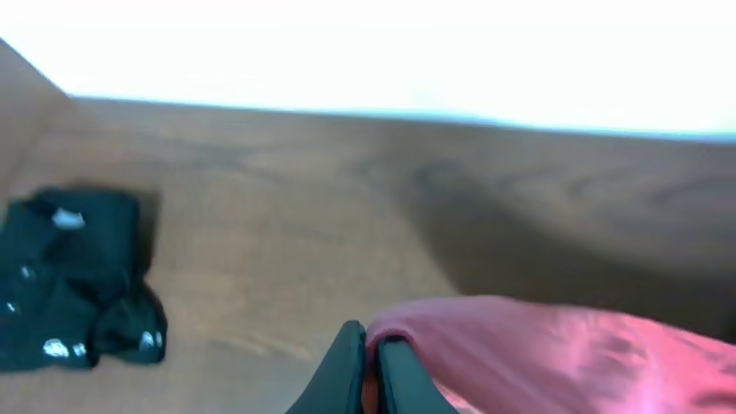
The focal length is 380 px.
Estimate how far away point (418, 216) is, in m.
0.495
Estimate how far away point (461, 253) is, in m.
0.471
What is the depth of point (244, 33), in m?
0.462
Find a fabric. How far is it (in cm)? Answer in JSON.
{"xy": [81, 309], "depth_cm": 40.7}
